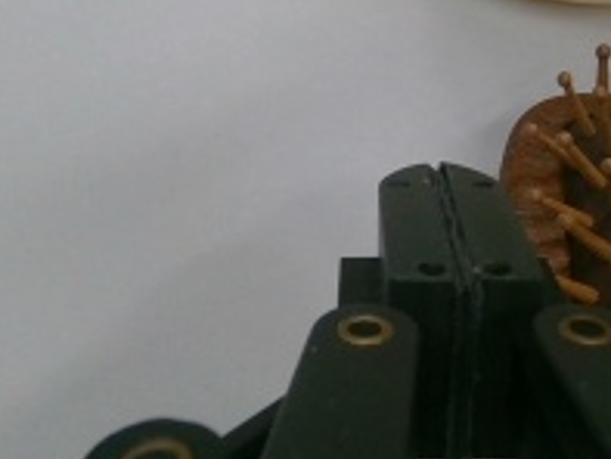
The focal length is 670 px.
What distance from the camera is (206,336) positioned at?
0.457ft

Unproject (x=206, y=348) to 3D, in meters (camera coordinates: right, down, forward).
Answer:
(-0.019, 0.024, 0.138)

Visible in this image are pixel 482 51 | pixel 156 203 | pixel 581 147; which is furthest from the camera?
pixel 482 51

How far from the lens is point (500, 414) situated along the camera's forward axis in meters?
0.073

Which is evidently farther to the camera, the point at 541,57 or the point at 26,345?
the point at 541,57

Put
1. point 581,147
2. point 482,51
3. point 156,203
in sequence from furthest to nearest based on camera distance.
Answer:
1. point 482,51
2. point 156,203
3. point 581,147

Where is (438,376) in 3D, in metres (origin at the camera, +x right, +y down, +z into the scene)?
(0.015, 0.016, 0.073)

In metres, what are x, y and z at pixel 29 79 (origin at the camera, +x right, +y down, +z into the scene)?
(-0.073, -0.040, 0.182)

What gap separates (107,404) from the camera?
0.437 feet

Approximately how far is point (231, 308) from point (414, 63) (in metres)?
0.084

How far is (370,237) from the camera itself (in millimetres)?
150

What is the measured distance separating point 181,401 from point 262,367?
0.053 ft

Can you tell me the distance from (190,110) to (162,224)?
0.035m

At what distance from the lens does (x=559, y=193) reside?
0.383 ft

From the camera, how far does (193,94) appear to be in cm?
17.6

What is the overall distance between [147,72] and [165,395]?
89 millimetres

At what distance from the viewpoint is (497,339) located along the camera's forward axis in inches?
2.80

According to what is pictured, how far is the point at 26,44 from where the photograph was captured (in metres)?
0.189

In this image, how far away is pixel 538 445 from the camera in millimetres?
69

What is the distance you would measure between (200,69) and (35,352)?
0.271 ft

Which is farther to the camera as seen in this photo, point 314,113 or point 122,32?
point 122,32

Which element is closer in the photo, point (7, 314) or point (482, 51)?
point (7, 314)

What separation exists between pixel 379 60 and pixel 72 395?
110 mm
